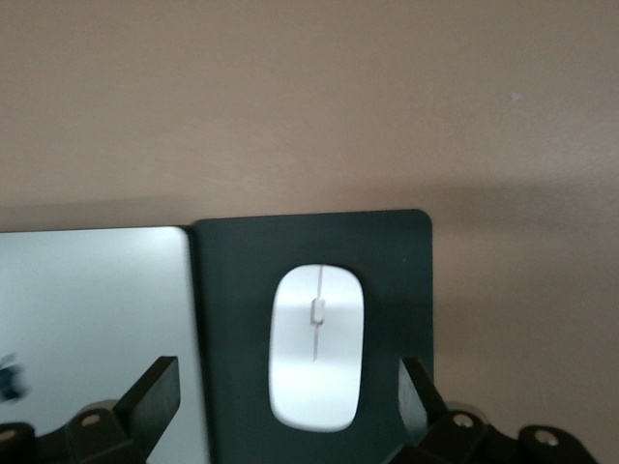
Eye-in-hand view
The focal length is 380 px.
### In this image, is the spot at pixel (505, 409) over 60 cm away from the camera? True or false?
False.

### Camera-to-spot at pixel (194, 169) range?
Approx. 25.3 cm.

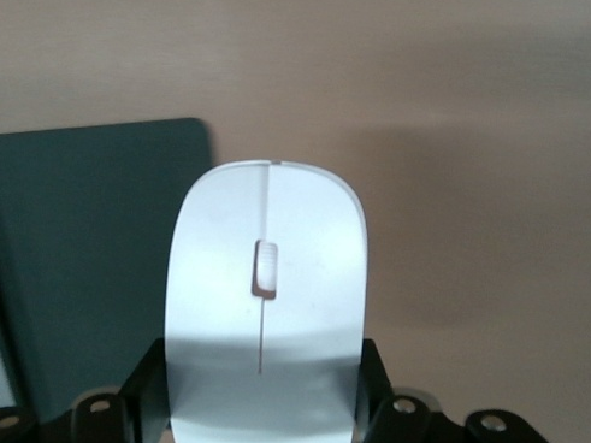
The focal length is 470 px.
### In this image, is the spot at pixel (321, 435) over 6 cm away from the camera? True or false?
True.

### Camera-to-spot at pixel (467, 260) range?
Approx. 26.6 cm.

